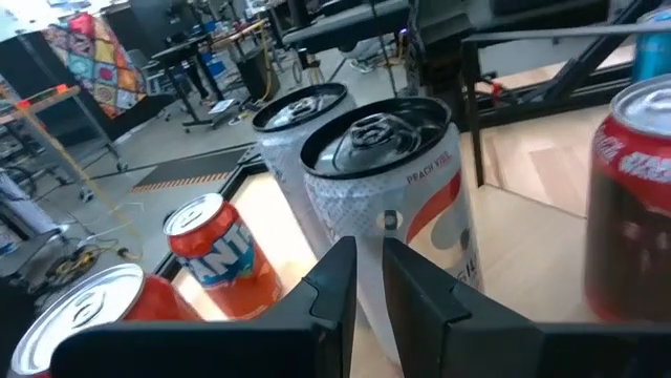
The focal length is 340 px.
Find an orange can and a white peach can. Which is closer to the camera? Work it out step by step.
Orange can: at (214, 252), depth ≈ 28.3 cm
White peach can: at (393, 210), depth ≈ 10.7 cm
Comparison: 10.7 < 28.3
Closer: white peach can
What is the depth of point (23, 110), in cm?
293.1
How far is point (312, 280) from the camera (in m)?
0.07
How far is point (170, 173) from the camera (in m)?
3.24
